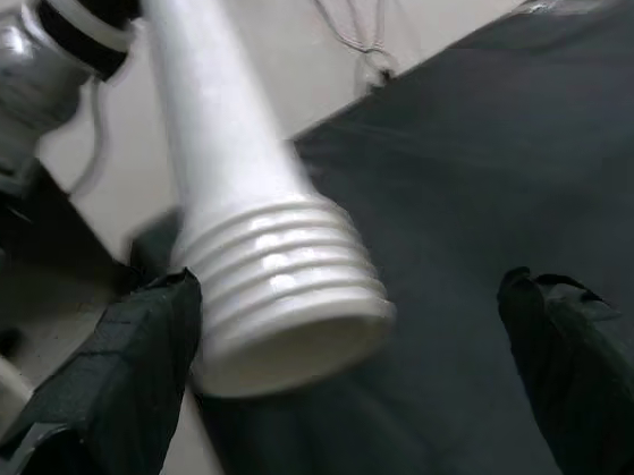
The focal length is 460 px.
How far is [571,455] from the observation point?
0.248 ft

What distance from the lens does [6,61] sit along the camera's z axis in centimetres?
29.5

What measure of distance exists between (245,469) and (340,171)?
0.29 meters

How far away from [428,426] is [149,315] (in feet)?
0.54

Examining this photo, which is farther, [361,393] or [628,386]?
[361,393]

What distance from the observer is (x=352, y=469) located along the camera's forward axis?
0.652ft

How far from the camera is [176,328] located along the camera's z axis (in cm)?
8.3

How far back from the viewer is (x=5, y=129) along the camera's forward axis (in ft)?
1.04

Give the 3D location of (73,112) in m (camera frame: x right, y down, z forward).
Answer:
(-0.180, -0.092, 0.335)

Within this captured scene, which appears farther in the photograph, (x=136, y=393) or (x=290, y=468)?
(x=290, y=468)

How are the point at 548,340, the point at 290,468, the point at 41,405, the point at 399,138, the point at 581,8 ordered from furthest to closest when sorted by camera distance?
the point at 581,8, the point at 399,138, the point at 290,468, the point at 548,340, the point at 41,405

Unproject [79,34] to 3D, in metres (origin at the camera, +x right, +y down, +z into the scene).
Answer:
(-0.153, -0.131, 0.294)

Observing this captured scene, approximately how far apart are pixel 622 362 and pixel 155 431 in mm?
72

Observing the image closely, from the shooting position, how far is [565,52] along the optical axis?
1.751ft

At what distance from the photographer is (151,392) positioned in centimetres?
7.3

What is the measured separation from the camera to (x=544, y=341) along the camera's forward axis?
83mm

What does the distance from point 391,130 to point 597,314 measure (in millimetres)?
433

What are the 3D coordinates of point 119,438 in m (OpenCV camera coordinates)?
(-0.028, 0.028, 0.064)

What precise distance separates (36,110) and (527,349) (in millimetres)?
345

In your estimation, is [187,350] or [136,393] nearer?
[136,393]

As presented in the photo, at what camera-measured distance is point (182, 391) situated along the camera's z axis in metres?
0.08

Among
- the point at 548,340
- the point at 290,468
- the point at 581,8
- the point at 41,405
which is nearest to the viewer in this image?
the point at 41,405

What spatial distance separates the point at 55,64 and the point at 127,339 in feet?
0.98
